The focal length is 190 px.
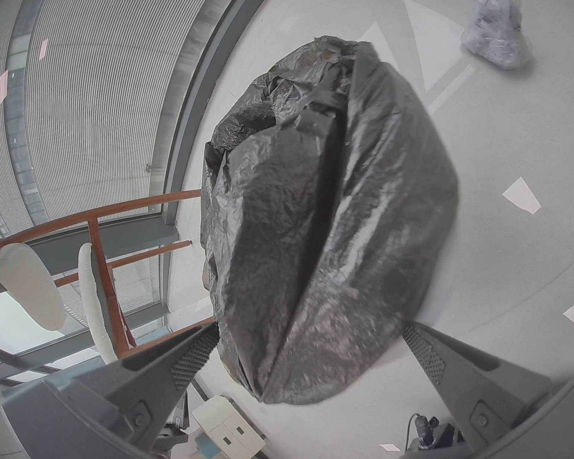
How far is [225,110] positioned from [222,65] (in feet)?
0.53

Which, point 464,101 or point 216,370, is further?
point 216,370

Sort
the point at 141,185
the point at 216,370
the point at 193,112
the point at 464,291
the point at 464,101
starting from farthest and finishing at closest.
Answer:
the point at 216,370
the point at 141,185
the point at 193,112
the point at 464,291
the point at 464,101

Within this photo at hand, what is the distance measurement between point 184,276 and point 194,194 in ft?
2.27

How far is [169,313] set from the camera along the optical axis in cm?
188.4

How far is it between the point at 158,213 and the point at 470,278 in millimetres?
1234

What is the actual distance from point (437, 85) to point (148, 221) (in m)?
1.19

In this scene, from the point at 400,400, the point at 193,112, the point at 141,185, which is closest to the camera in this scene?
the point at 400,400

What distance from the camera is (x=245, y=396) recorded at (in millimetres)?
986

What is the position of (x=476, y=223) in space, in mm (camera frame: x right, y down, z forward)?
(276, -11, 199)

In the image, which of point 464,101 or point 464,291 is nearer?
point 464,101

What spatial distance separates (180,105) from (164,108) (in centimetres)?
5.7

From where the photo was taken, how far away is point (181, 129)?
0.62 meters

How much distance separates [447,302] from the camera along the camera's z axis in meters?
0.24

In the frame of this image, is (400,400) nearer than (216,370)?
Yes

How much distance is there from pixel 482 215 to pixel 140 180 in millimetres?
1112

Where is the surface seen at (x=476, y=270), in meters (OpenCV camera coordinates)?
(0.291, 0.064, 0.205)

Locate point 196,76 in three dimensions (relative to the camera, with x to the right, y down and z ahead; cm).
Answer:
(-30.8, -49.7, 49.8)

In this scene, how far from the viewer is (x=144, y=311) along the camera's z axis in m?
1.70

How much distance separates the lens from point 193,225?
80.7cm

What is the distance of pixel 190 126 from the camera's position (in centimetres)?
61.1

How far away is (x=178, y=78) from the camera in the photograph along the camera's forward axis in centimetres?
50.1

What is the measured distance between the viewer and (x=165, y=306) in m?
1.85
